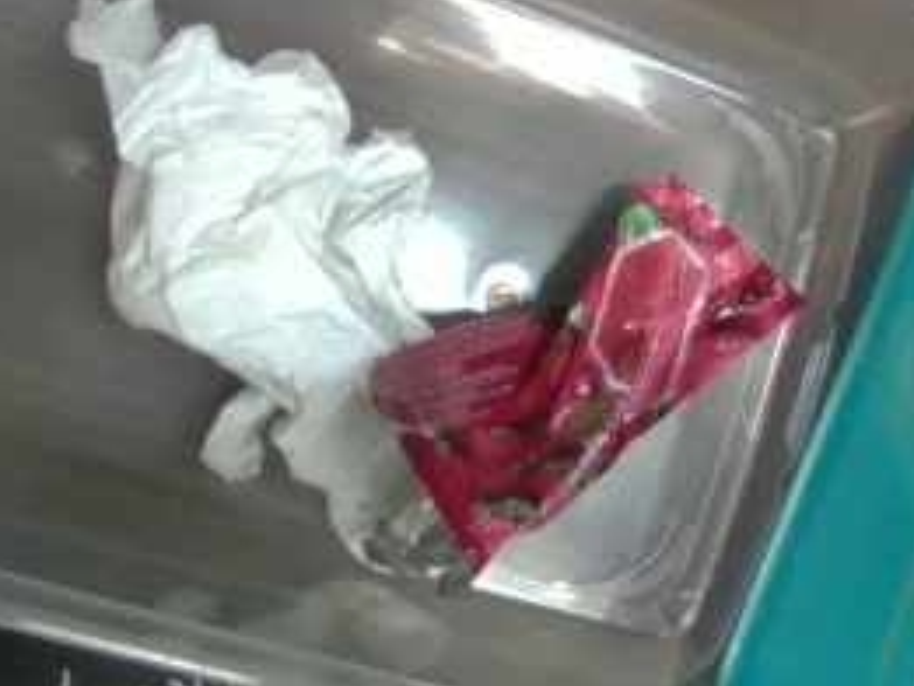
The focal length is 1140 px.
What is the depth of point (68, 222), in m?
0.298
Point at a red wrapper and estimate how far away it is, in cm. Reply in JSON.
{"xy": [527, 393], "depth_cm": 28.8}
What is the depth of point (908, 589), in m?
0.250
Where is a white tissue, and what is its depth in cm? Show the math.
Pixel: (260, 215)
Edge pixels: (110, 292), (397, 246)
Apparent span = √((397 - 110)² + (292 - 246)²) = 291 px
Actual span ≈ 7.0 cm
Distance from the camera = focal length · actual span / apparent span = 1140 · 7.0 / 291 = 27.4 cm
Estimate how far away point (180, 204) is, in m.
0.259
